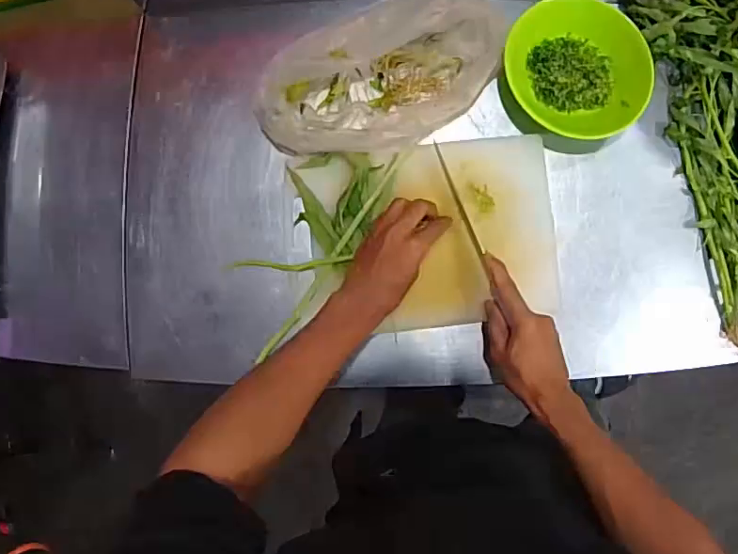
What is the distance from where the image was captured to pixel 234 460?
0.41 meters

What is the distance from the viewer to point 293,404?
47.0 cm

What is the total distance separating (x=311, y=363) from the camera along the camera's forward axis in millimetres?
497

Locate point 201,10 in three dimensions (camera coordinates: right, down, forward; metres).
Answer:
(-0.234, -0.338, 0.680)

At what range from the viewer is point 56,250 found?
0.69m

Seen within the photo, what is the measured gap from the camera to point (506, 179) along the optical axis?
63.1 cm

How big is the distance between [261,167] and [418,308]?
0.801ft

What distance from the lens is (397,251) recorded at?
21.64 inches

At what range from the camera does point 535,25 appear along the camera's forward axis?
0.61 m

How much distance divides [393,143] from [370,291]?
0.625 ft

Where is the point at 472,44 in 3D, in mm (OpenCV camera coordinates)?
(111, -261, 604)

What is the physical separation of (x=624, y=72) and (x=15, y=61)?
845 mm

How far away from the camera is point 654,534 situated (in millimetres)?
401

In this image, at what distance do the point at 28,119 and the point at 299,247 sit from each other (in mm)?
460

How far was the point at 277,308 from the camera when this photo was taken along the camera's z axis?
655mm

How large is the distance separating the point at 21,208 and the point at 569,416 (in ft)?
2.40

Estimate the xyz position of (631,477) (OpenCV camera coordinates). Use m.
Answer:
(0.216, 0.178, 0.436)
